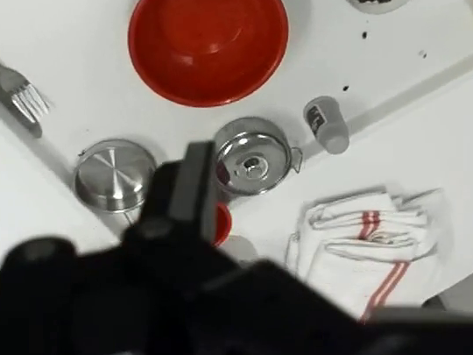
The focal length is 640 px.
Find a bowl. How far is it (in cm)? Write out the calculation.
Pixel: (207, 33)
Endpoints: (128, 35), (287, 35)
Size in pixels = 287 - 128 = 159 px
True size ≈ 16.5 cm
Distance = focal length * true size / size in pixels = 640 * 16.5 / 159 = 66.4 cm
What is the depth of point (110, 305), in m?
0.11
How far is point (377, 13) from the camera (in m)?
0.69
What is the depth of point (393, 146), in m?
0.85
